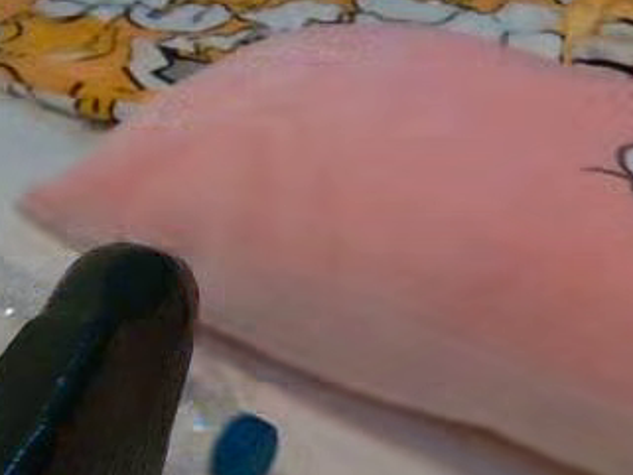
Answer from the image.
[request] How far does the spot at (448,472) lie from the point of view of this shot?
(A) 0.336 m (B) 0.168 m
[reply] A
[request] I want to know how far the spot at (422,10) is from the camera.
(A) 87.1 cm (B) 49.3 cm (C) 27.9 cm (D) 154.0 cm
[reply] A
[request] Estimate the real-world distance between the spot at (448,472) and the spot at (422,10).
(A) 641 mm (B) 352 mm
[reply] A
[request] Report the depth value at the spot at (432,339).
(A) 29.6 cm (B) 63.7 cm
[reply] A
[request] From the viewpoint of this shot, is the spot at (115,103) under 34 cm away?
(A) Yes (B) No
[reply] B
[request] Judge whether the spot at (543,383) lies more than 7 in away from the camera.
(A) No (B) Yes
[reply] B
